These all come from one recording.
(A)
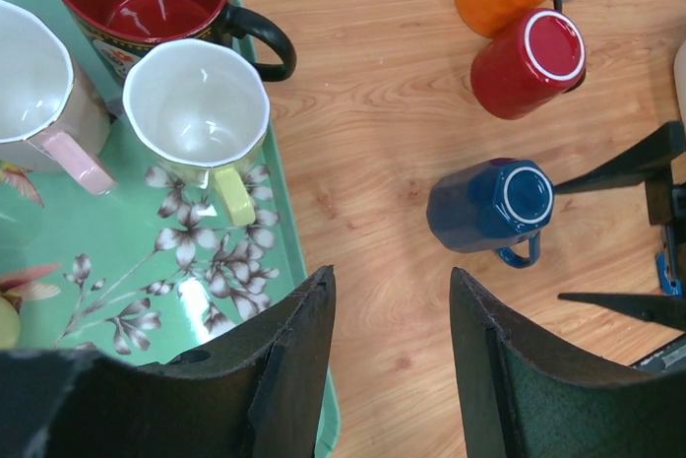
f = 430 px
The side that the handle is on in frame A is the left.
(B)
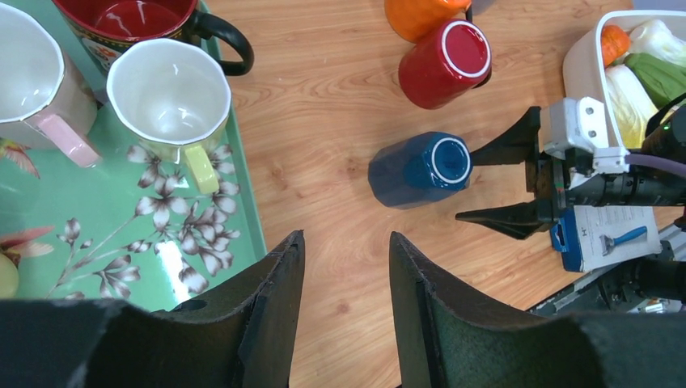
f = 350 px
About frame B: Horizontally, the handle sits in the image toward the left.
